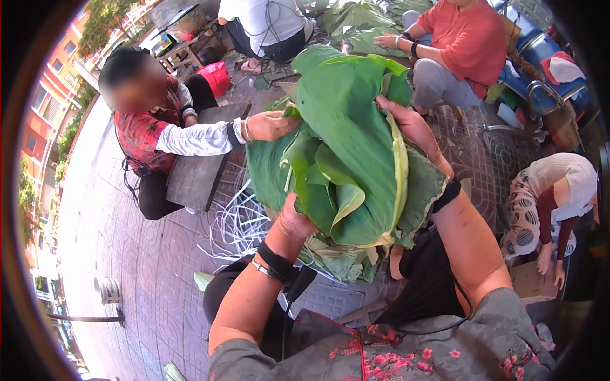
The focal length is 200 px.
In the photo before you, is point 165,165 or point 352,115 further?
point 165,165

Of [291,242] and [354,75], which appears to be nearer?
[354,75]

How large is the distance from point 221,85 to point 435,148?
58.34 inches

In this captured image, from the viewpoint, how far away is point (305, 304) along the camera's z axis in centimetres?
76.2

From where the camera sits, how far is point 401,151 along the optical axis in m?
0.193

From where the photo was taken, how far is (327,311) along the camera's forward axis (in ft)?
2.403

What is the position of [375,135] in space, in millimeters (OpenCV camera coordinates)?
(71, -66, 215)

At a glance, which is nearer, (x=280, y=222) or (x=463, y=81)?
(x=280, y=222)

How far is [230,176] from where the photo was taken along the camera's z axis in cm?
97.9

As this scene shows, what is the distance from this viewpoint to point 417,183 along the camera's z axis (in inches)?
7.94

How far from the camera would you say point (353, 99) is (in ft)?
0.714

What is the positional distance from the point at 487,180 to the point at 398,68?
1.031 meters

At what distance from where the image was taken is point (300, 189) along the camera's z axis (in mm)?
271

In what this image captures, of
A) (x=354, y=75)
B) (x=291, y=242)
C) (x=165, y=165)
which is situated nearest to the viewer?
(x=354, y=75)

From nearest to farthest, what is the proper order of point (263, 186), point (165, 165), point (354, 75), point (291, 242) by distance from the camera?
point (354, 75)
point (291, 242)
point (263, 186)
point (165, 165)

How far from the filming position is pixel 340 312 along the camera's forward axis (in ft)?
2.373

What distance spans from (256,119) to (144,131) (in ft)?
1.269

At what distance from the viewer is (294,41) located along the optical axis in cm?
90.3

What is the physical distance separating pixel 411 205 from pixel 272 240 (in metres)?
0.210

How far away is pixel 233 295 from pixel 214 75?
1.417 metres

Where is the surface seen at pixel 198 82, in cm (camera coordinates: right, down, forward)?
(-57.6, -54.1, 71.9)

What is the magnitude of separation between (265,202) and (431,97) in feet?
2.312

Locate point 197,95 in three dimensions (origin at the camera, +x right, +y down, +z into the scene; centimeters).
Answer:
(-55.1, -45.2, 70.7)
